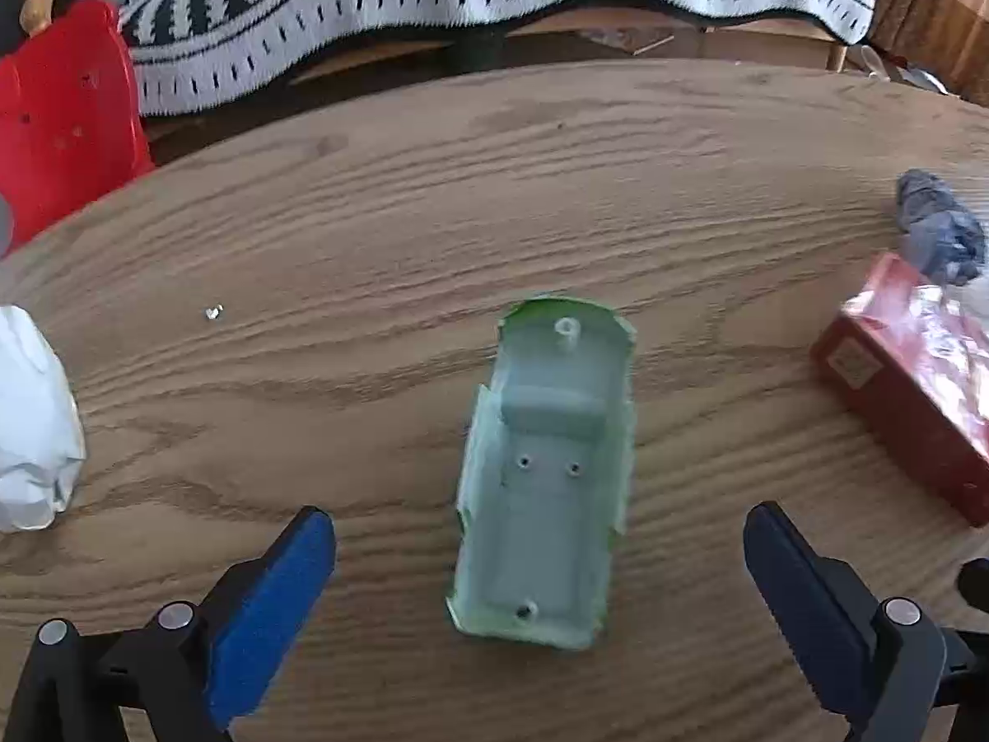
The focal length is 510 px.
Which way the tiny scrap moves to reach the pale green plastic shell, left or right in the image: right.
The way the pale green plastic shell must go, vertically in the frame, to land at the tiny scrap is up.
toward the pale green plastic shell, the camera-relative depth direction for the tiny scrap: closer
